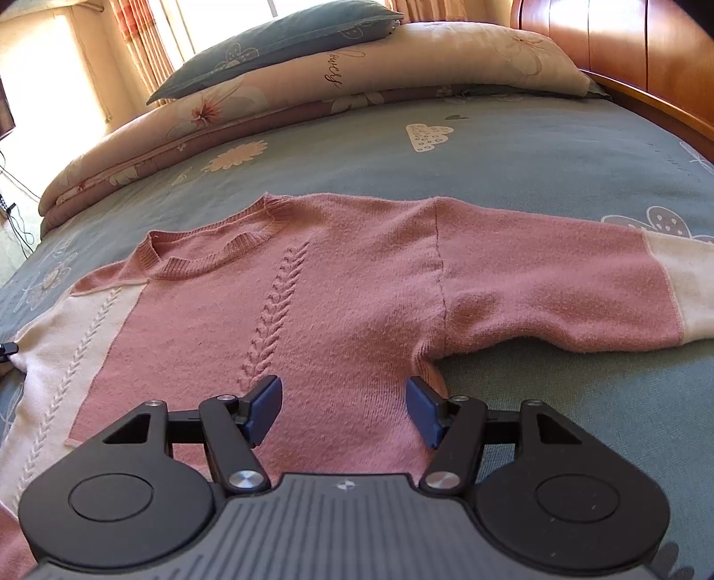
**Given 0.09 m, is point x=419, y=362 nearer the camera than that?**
no

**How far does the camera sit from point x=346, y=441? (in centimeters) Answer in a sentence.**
In camera coordinates, point x=346, y=441 has a depth of 15 cm.

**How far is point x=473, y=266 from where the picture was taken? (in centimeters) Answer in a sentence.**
Point x=473, y=266 lies at roughly 20 cm from the camera.

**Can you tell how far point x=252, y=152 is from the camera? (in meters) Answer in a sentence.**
Along the camera's viewing axis, point x=252, y=152 is 0.58 m out.

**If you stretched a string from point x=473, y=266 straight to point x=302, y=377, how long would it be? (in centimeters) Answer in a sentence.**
The distance separating point x=473, y=266 and point x=302, y=377 is roughly 13 cm.

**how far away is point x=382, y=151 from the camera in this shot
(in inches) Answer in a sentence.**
Point x=382, y=151 appears at a camera distance of 16 in.

